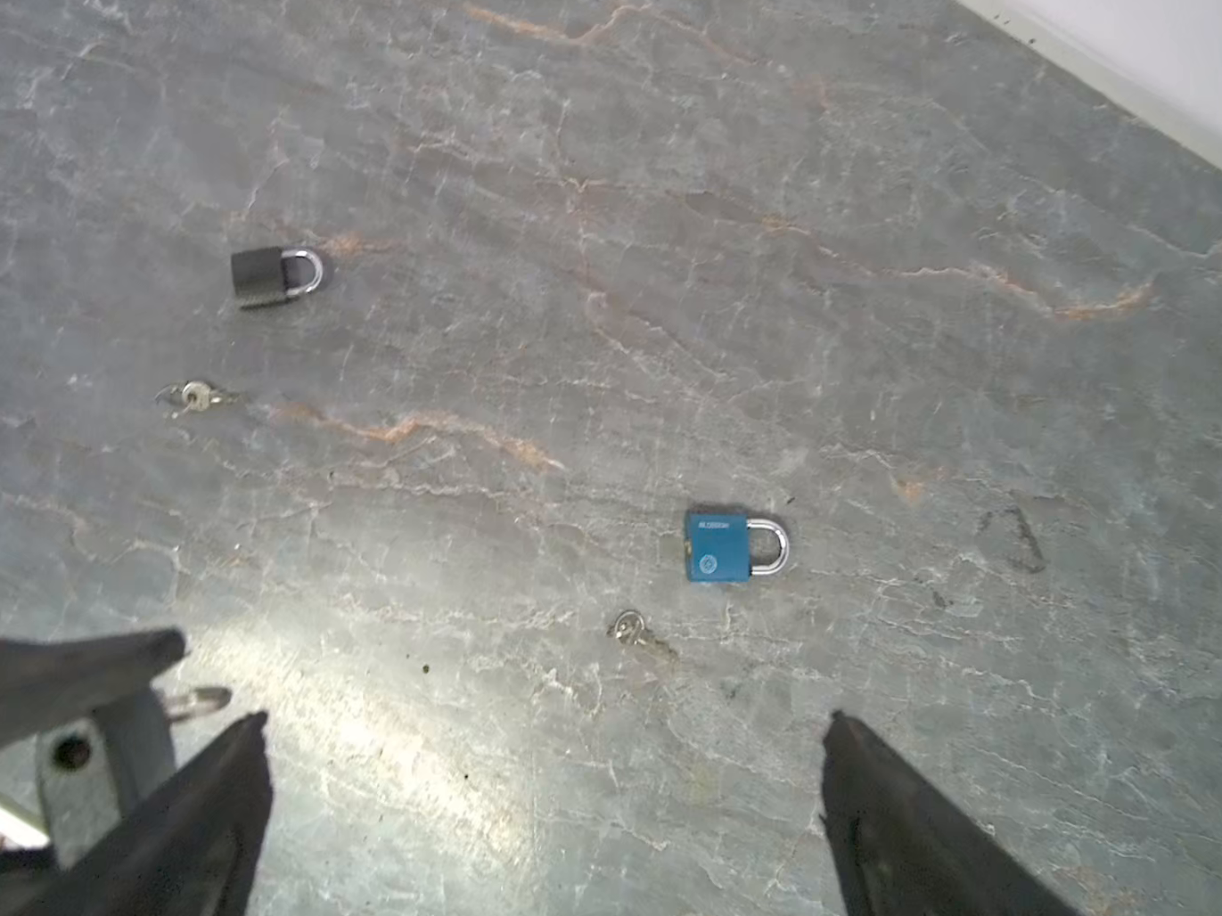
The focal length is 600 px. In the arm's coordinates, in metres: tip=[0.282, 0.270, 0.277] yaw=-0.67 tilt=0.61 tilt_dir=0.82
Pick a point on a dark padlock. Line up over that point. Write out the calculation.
Dark padlock: at (263, 280)
Where the gripper would land: (510, 568)
Gap right in the image: about -0.148 m
Gap up in the image: about 0.157 m
Image right, in the arm's axes = (cos(yaw), sin(yaw)) = (cos(-0.67), sin(-0.67)) = (0.784, -0.621)
Image up, in the arm's axes = (-sin(yaw), cos(yaw)) = (0.621, 0.784)
Move = gap right * image right + gap up * image up = -0.148 * (0.784, -0.621) + 0.157 * (0.621, 0.784) = (-0.019, 0.215) m
New position = tip + move = (0.282, 0.270) + (-0.019, 0.215) = (0.263, 0.485) m
Distance to move = sqrt((-0.019)^2 + 0.215^2) = 0.216 m
Lined up before the move (within 0.02 m)? 0.216 >= 0.02, so no
